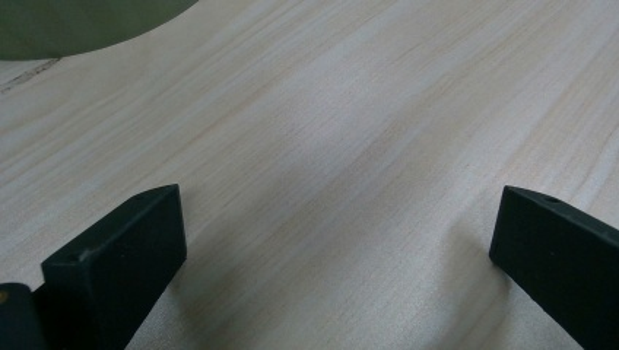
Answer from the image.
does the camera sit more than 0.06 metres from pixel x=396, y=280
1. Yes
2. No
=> 1
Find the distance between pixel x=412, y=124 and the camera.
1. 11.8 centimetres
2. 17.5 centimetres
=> 1
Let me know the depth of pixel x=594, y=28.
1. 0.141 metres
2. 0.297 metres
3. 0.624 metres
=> 1
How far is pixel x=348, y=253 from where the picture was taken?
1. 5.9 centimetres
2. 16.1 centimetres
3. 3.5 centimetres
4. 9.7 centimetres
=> 4
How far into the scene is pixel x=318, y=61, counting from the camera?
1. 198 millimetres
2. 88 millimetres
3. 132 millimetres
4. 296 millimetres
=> 3
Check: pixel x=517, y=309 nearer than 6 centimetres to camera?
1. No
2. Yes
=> 1
